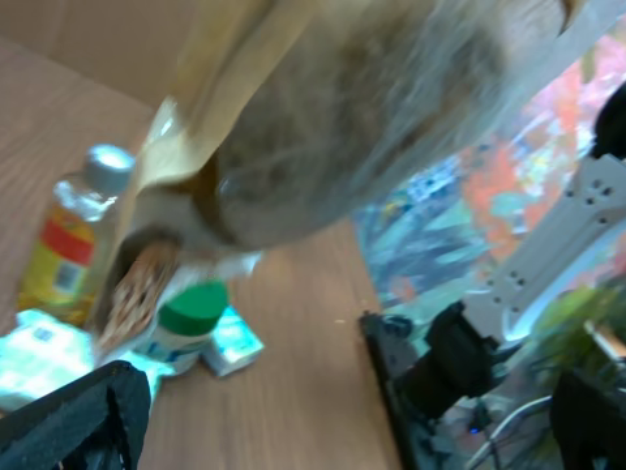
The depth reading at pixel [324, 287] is 64 centimeters.
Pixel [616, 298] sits 131 centimeters from the camera.
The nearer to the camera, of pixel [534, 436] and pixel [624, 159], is pixel [624, 159].
